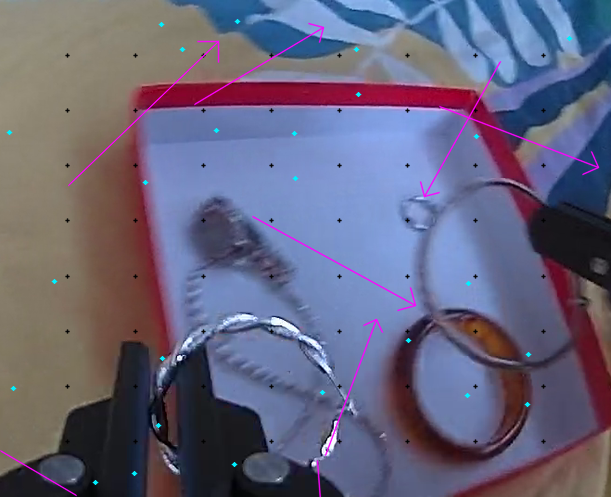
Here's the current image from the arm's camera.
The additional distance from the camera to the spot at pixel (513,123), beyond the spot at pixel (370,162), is 49 mm.
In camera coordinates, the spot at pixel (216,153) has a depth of 286 mm.
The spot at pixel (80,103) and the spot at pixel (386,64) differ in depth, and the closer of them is the spot at pixel (80,103).
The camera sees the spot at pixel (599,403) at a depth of 255 mm.
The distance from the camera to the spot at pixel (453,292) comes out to 291 mm.
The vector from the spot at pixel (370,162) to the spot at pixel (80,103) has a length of 163 mm.
